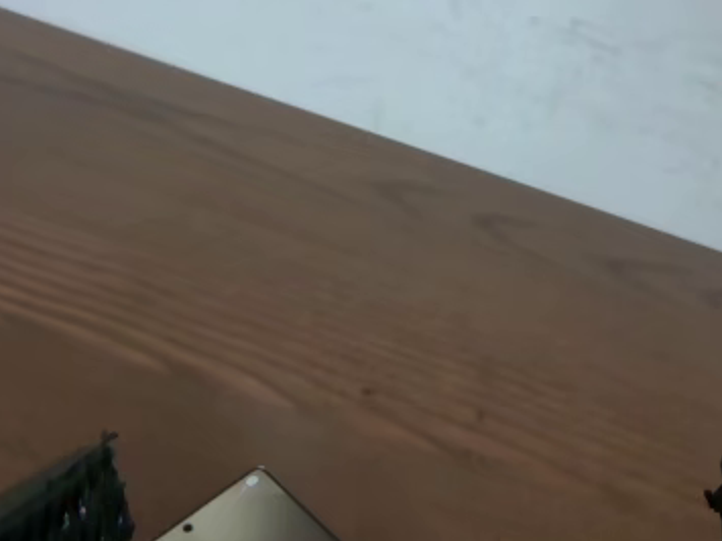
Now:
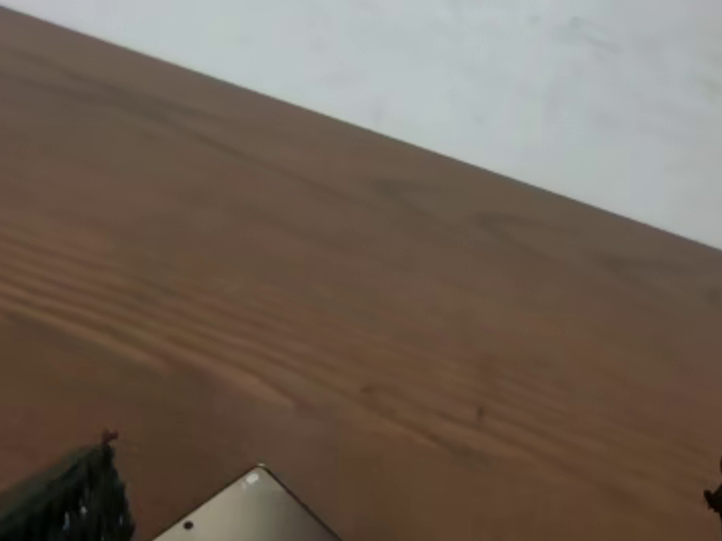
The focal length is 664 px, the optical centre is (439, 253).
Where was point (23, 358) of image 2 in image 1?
[22, 360]
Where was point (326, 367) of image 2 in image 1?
[326, 369]
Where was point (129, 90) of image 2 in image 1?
[128, 92]
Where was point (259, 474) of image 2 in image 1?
[259, 477]
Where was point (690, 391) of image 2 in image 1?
[690, 393]
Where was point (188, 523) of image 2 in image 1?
[187, 526]
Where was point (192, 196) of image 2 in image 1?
[191, 197]
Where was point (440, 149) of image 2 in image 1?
[440, 151]
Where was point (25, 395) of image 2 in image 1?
[24, 397]
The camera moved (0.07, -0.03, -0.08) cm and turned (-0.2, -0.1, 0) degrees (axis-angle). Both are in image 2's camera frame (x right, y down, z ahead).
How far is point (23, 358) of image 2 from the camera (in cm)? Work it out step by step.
Match in image 1: (22, 360)
Lens distortion: small
Without the rotation = (22, 360) rotated by (0.2, 0.1, 0) degrees = (24, 358)
Shift in x = 24 − 23 = 1 px, too small to triangulate
Depth ≈ 28.4 cm
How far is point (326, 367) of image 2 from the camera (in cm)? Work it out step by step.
Match in image 1: (326, 369)
Lens distortion: small
Without the rotation = (326, 369) rotated by (0.2, 0.1, 0) degrees = (327, 367)
Shift in x = 327 − 326 = 1 px, too small to triangulate
Depth ≈ 34.0 cm
